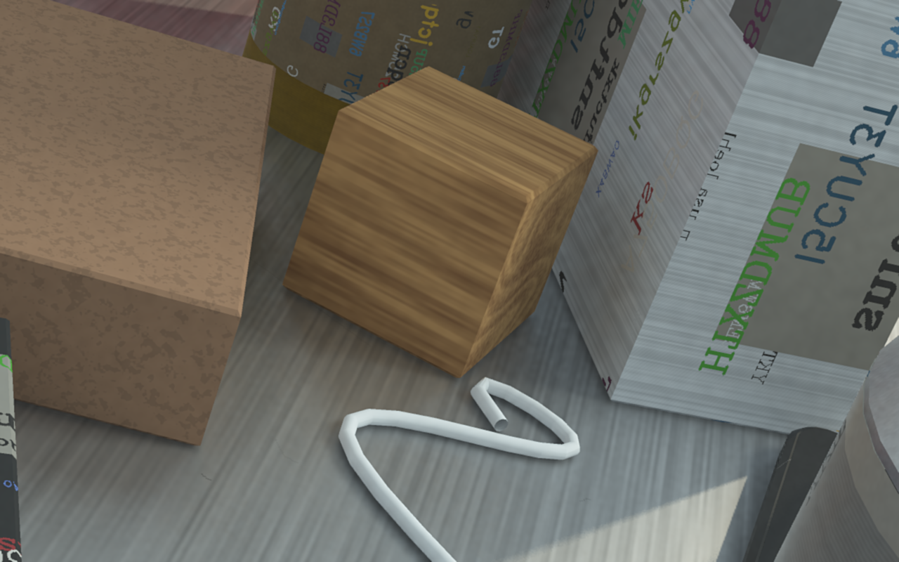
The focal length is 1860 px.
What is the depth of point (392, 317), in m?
0.381
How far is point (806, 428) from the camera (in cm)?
39.4
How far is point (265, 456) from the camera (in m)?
0.333
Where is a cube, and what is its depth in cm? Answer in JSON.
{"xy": [437, 218], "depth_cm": 37.0}
